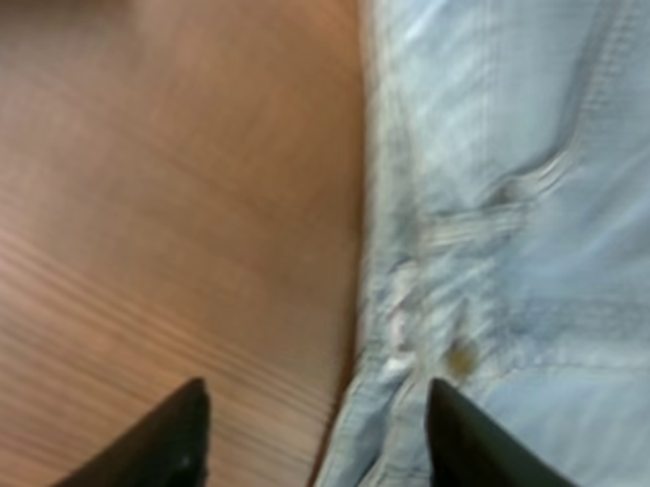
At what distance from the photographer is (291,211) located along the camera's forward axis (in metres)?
0.170

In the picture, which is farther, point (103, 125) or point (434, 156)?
point (434, 156)

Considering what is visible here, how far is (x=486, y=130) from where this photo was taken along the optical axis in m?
0.181

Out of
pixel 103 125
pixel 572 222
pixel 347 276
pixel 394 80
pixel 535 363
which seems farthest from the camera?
pixel 535 363

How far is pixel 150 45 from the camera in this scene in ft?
0.461

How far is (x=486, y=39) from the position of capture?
0.555 ft

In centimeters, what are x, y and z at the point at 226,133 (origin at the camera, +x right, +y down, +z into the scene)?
(-3.5, -3.9, 15.5)

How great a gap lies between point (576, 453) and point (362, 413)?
0.503ft

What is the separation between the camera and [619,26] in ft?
0.597

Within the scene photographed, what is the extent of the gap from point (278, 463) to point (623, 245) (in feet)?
0.666

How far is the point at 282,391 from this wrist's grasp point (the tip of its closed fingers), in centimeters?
10.8

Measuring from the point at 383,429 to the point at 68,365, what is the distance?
14.6 cm

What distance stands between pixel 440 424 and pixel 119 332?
0.432 feet

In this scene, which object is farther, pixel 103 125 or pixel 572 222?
pixel 572 222

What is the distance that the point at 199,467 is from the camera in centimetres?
8.8

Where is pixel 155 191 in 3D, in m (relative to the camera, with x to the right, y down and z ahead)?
(-0.060, -0.018, 0.155)

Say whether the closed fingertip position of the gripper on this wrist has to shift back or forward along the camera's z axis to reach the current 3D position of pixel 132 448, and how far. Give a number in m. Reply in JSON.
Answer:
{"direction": "back", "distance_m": 0.031}

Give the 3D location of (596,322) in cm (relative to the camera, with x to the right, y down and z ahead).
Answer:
(14.5, 4.2, 23.4)

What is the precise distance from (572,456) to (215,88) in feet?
0.943

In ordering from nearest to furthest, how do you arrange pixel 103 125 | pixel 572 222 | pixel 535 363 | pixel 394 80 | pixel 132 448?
pixel 132 448 → pixel 103 125 → pixel 394 80 → pixel 572 222 → pixel 535 363

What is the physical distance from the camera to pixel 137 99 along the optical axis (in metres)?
0.144

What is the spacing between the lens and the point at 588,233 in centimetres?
21.3

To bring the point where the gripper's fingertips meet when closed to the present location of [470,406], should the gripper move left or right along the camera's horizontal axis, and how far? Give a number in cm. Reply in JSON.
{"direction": "right", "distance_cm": 2.8}

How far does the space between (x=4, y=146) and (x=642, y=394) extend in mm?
344

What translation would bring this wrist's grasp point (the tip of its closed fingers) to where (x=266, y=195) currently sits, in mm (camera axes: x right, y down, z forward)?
(-21, -52, 71)

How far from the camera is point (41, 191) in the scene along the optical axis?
0.478 ft

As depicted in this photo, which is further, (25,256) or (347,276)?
(347,276)
